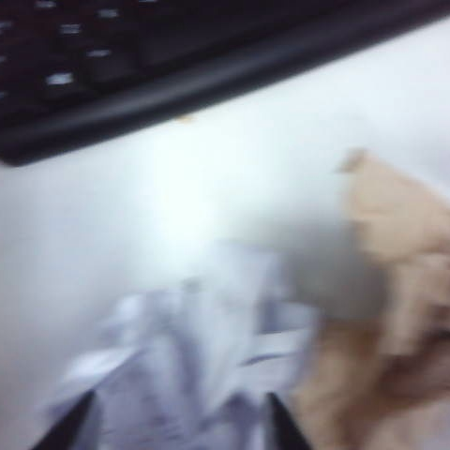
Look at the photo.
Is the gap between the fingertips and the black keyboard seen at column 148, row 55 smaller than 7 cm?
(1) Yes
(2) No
2
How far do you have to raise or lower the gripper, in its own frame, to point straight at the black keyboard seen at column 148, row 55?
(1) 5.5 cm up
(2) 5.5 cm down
1
